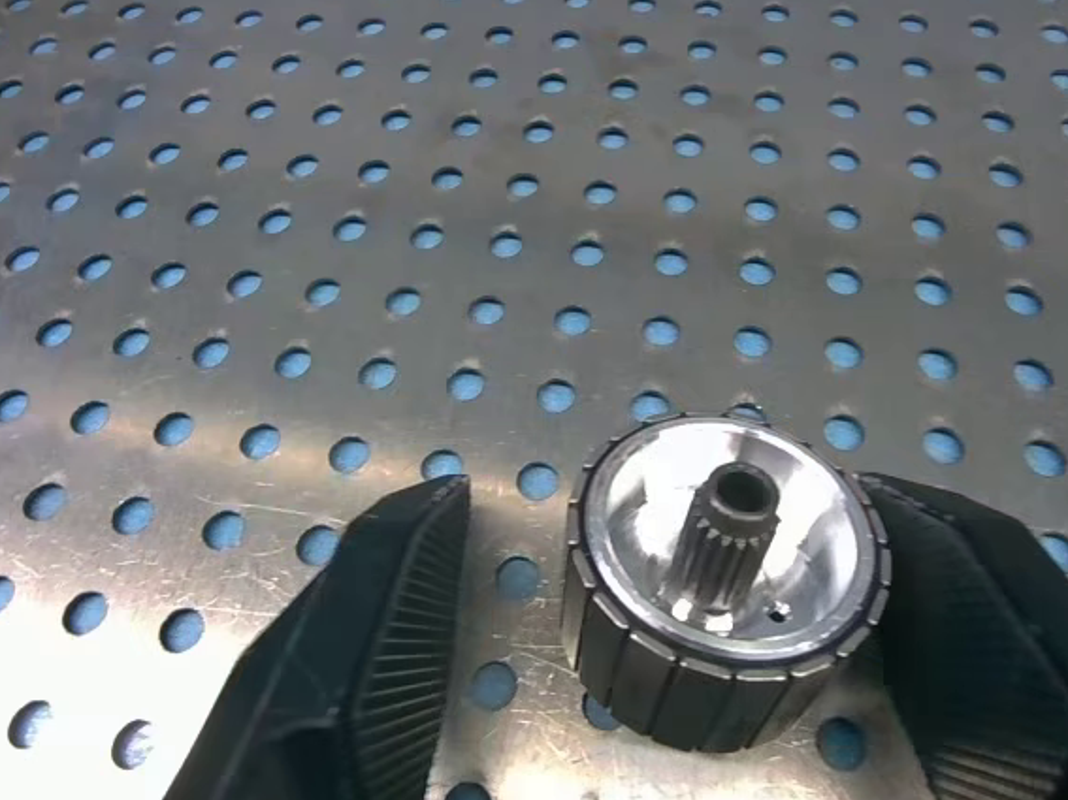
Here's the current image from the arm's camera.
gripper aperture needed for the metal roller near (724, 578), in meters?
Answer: Just about 0.04 m.
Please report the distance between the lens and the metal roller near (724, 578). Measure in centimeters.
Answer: Roughly 8 cm.
